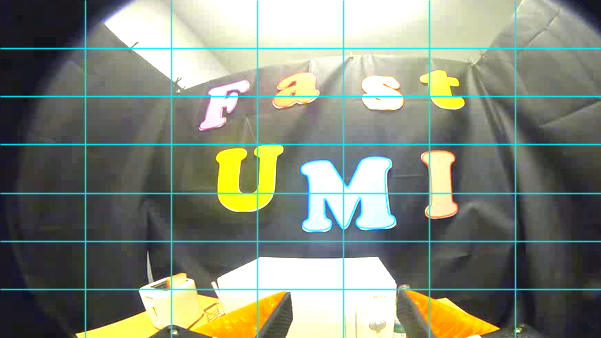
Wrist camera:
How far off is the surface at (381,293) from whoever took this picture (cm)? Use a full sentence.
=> Relative to the camera, the surface at (381,293) sits at a depth of 34.0 centimeters.
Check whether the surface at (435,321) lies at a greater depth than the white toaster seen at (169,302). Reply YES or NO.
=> NO
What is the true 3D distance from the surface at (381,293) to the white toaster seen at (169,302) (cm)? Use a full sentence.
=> The segment joining the surface at (381,293) and the white toaster seen at (169,302) has a length of 56.4 centimeters.
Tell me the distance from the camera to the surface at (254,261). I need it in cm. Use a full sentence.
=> The camera is separated from the surface at (254,261) by 60.6 centimeters.
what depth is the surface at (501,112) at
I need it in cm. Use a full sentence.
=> The z-distance from the camera to the surface at (501,112) is 67.9 centimeters.
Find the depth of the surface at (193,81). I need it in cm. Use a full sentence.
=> Relative to the camera, the surface at (193,81) sits at a depth of 141.8 centimeters.
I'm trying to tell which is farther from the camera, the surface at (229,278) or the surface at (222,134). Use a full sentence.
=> Of the two, the surface at (229,278) and the surface at (222,134), the farther is the surface at (222,134).
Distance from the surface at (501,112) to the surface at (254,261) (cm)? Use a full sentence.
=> Between the surface at (254,261) and the surface at (501,112), the distance is 119.6 centimeters.
